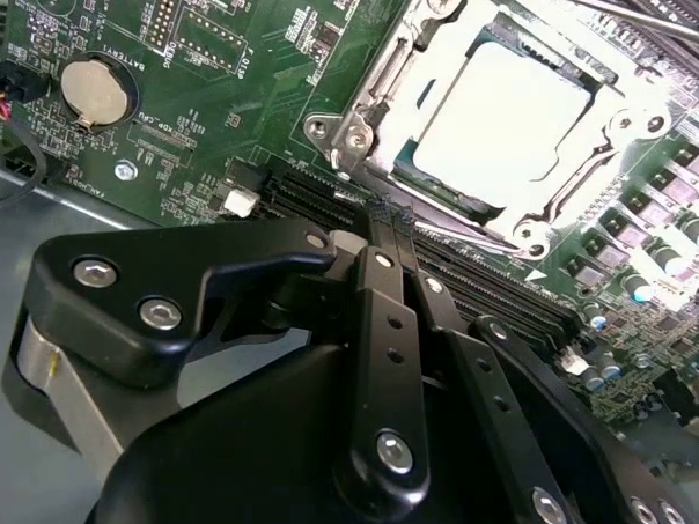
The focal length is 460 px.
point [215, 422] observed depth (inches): 2.5
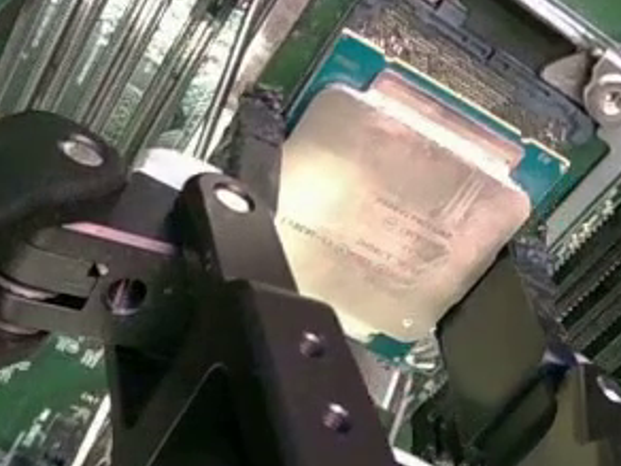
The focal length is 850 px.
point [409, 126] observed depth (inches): 5.4
